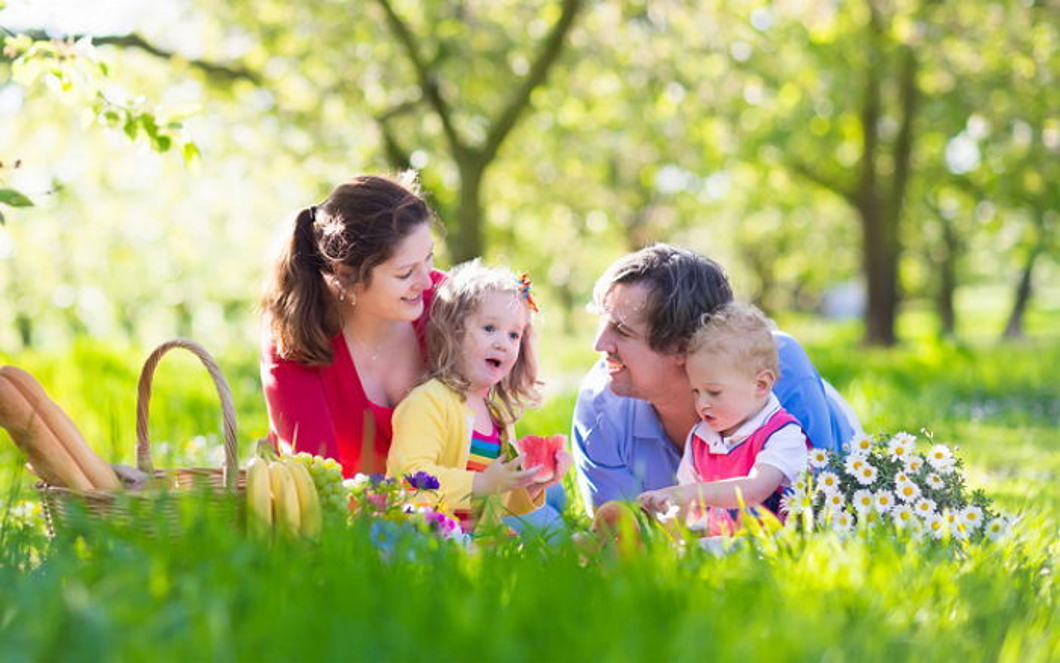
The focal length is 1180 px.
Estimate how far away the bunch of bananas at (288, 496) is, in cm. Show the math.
Opposite edges: (291, 459), (291, 535)
Physical size ≈ 19.5 cm
Size in the image = 535 - 459 = 76 px
Depth = focal length * physical size / size in the image = 1180 * 19.5 / 76 = 302.8 cm
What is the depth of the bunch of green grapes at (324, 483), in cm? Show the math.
Opposite edges: (304, 453), (342, 513)
Physical size ≈ 20.0 cm
Size in the image = sqrt((342 - 304)^2 + (513 - 453)^2) = 71 px
Depth = focal length * physical size / size in the image = 1180 * 20.0 / 71 = 332.4 cm
